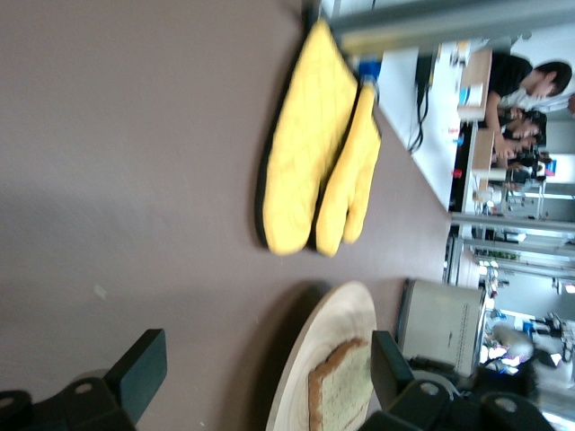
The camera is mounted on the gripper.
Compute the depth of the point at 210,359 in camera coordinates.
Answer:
29.1 centimetres
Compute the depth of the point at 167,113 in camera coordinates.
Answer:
23.0 centimetres
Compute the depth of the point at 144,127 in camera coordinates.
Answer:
21.7 centimetres
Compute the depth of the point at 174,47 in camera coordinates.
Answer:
23.0 centimetres
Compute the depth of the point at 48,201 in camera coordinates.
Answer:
17.6 centimetres
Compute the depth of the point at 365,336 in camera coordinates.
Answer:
53.8 centimetres
